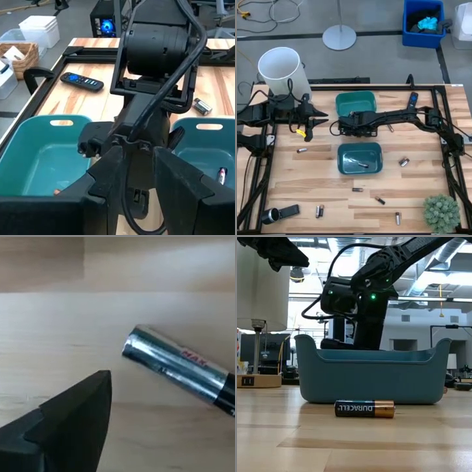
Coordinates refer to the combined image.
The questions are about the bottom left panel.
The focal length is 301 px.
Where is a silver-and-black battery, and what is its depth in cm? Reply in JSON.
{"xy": [191, 373], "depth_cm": 10.0}
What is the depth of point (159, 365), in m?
0.101
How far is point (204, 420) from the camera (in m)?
0.107
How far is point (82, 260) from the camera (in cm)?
10.4
